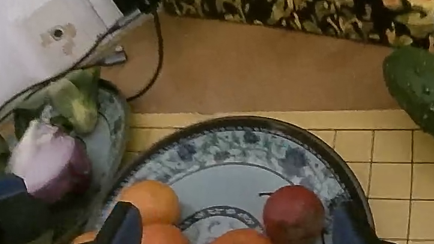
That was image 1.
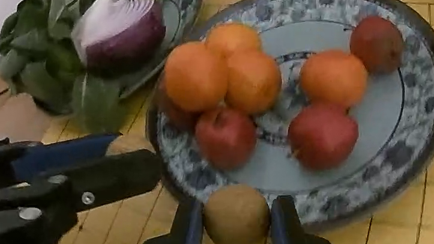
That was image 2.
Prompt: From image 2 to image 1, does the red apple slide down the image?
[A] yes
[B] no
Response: A

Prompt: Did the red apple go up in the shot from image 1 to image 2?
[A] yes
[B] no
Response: A

